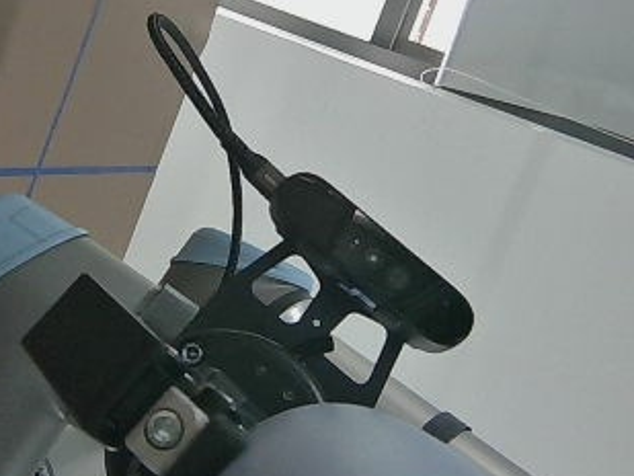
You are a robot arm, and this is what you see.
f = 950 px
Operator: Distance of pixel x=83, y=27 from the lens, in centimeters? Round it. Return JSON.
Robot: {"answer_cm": 104}
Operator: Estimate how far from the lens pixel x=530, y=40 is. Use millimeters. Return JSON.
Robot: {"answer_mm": 2557}
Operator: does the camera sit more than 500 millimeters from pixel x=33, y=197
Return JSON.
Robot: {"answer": true}
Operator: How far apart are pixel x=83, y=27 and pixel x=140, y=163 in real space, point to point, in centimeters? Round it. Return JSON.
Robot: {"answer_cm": 36}
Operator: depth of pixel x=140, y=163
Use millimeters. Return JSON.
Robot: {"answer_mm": 1380}
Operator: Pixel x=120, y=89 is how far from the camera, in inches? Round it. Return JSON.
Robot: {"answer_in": 48}
